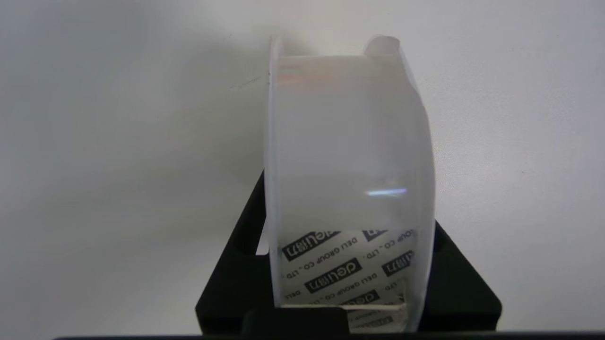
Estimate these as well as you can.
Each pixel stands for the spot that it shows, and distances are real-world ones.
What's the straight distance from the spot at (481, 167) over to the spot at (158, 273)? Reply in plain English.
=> Best guess: 0.196 m.
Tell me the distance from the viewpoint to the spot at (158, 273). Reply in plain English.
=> That's 0.182 m.
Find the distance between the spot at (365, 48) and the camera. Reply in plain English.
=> Roughly 0.152 m from the viewpoint.
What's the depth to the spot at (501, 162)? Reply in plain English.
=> Close to 0.166 m.
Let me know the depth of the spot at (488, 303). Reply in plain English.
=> 0.071 m, roughly.
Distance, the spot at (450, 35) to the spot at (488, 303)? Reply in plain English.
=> Estimated: 0.133 m.
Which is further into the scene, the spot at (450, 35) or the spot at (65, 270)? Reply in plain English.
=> The spot at (65, 270) lies farther out.
